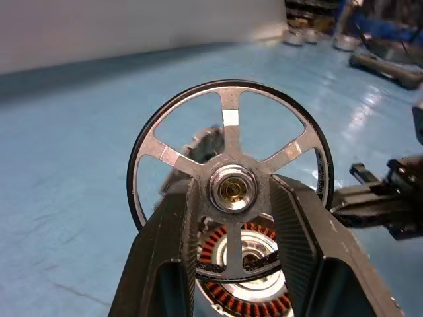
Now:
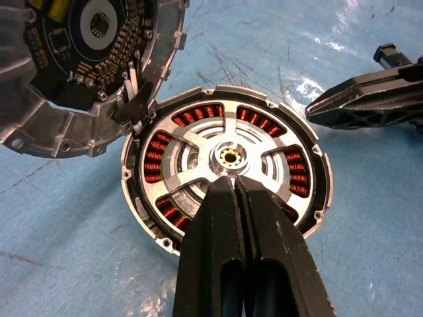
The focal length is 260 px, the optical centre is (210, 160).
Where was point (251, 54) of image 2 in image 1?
hidden
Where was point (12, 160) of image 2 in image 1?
[115, 242]
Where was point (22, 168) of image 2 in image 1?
[121, 248]
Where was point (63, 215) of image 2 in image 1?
hidden
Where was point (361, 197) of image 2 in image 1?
hidden
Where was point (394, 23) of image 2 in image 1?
[373, 161]
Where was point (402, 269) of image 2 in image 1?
out of view
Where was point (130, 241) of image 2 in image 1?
hidden
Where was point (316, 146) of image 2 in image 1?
hidden
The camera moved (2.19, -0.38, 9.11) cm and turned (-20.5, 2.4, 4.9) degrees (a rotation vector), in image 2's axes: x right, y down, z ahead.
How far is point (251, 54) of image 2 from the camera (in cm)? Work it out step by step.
In image 1: hidden, so can't triangulate
Estimated depth ≈ 22.1 cm
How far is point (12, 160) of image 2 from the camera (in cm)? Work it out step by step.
In image 1: (115, 242)
Lens distortion: small
Without the rotation = (115, 242) rotated by (20.5, -2.4, -4.9) degrees = (111, 155)
Parallax in x = 111 - 12 = 99 px
Pixels from centre = 111 - 210 = -99 px
Depth = (focal length · move right - pixels from centre · move ahead) / parallax = (260 · 2.19 - (-99) · 9.11) / 99 = (569.4 - (-901.89)) / 99 = 1471.29 / 99 = 14.9 cm
